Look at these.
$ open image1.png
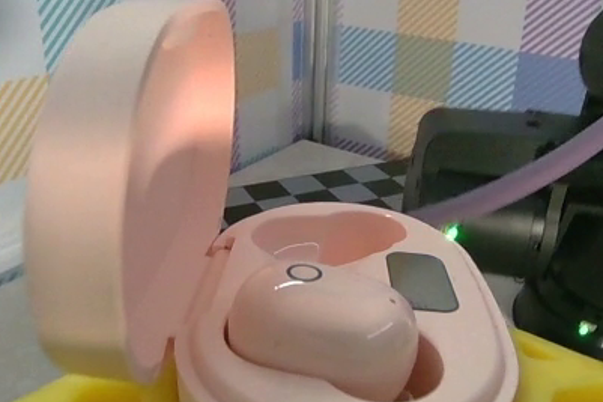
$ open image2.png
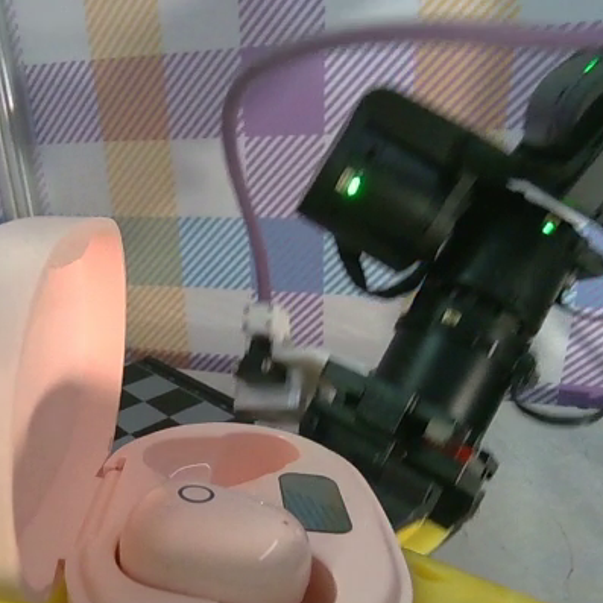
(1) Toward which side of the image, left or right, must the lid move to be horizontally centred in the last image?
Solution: right
